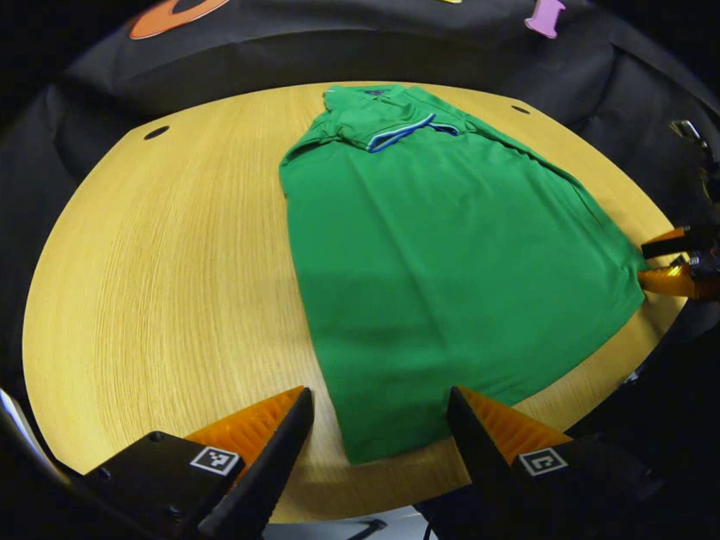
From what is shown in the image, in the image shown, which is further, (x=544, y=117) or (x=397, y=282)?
(x=544, y=117)

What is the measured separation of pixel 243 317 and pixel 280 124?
0.331m

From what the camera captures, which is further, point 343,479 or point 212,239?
point 212,239

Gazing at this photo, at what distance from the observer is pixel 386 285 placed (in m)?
0.169

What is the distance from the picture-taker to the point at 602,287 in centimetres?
17.0

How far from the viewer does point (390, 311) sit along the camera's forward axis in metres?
0.158

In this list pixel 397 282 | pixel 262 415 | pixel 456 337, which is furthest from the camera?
pixel 397 282

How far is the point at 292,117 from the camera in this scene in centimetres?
35.5

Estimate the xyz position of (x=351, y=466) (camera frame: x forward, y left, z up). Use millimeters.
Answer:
(107, 7, -113)

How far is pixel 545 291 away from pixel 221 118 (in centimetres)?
55.0

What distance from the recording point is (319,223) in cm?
20.2

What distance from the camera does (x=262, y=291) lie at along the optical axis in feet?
0.558

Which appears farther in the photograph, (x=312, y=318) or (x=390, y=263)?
(x=390, y=263)

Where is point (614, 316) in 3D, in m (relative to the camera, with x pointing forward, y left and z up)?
(0.154, -0.213, -0.039)

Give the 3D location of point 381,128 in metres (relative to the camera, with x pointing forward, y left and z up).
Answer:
(0.292, -0.022, 0.195)

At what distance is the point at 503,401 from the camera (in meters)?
0.126

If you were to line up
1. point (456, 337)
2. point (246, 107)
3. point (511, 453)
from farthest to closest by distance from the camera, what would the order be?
point (246, 107)
point (456, 337)
point (511, 453)

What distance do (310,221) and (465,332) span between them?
0.141 m

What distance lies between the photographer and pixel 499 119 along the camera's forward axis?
407mm

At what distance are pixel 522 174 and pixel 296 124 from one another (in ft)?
1.007

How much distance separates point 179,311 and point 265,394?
9.0cm

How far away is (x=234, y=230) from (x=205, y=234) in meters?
0.028

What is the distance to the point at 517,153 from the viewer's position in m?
0.290
